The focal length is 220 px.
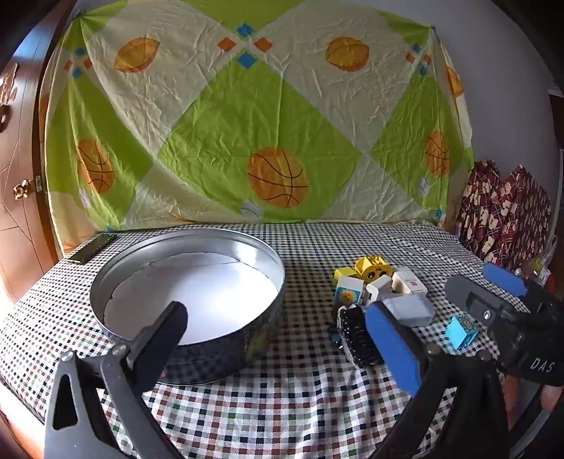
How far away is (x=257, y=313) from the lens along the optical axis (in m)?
0.270

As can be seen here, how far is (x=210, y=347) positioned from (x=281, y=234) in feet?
1.278

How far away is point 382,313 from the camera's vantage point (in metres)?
0.092

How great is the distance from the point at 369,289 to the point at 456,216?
2.416 ft

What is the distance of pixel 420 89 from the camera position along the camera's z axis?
439 millimetres

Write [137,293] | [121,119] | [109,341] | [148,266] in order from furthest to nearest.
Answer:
[121,119], [148,266], [137,293], [109,341]

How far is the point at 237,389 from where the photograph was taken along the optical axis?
0.175 meters

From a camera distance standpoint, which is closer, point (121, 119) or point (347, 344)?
point (347, 344)

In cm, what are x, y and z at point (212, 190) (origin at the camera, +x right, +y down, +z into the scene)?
(-16.0, -12.8, 52.1)

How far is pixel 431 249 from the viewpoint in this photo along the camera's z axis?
1.569 ft

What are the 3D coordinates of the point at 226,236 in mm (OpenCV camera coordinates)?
(-87, -9, 371)

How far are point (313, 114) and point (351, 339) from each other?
489 millimetres

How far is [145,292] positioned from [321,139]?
50.4 centimetres

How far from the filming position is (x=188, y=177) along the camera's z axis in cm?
49.4

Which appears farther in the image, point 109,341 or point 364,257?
point 364,257

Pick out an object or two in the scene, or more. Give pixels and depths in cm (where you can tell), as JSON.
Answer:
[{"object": "wooden door", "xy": [17, 211]}, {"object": "light blue block", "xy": [462, 330]}, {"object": "checked cloth", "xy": [282, 405], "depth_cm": 16.0}, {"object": "dark phone", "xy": [93, 249], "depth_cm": 40.3}, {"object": "round metal tin", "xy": [186, 293], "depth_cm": 30.2}]

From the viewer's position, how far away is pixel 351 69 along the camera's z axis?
0.411 m

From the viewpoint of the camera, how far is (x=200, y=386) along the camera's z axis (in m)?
0.172
